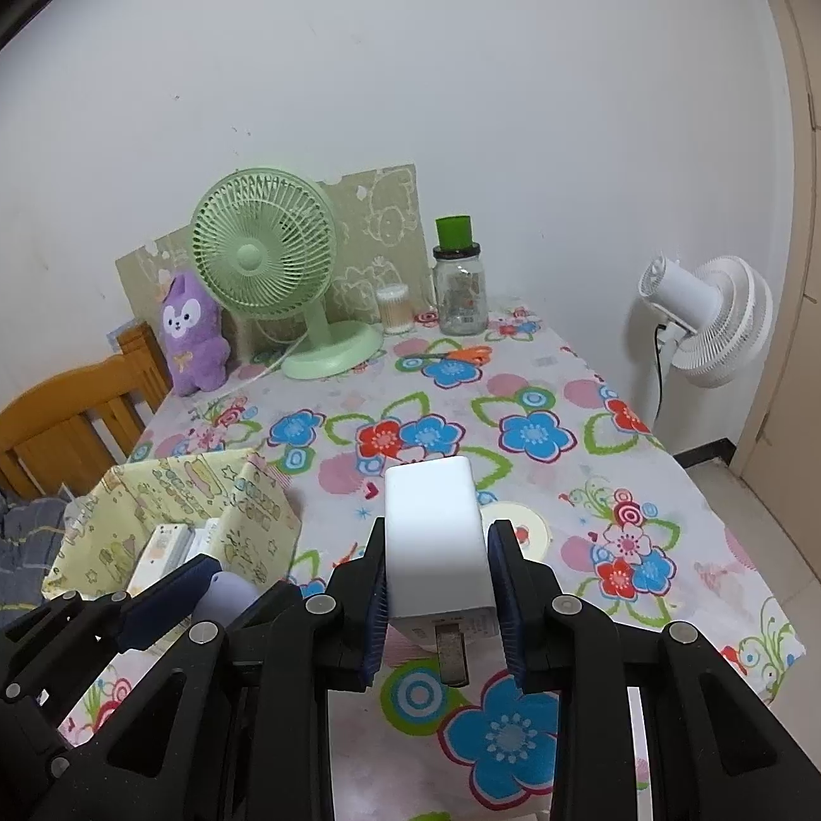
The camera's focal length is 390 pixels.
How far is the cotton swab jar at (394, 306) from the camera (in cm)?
66.3
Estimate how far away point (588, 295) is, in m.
0.75
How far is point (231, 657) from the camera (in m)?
0.06
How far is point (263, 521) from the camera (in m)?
0.27
